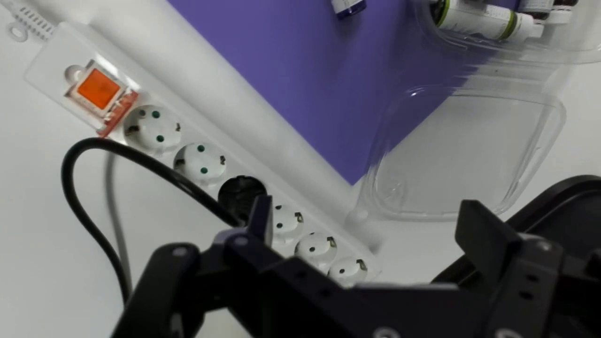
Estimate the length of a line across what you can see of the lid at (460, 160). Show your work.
Actual size ≈ 12.9 cm
Edge pixels: (457, 211), (465, 89)
Apparent size = √((465 - 457)² + (211 - 89)²) = 122 px
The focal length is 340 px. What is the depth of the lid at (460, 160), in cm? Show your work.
Distance = focal length × actual size / apparent size = 340 × 12.9 / 122 = 36.0 cm
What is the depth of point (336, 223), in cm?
34.6
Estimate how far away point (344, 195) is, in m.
0.339
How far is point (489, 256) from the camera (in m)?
0.133
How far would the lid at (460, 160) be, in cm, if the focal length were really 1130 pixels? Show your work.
Distance = focal length × actual size / apparent size = 1130 × 12.9 / 122 = 119.5 cm
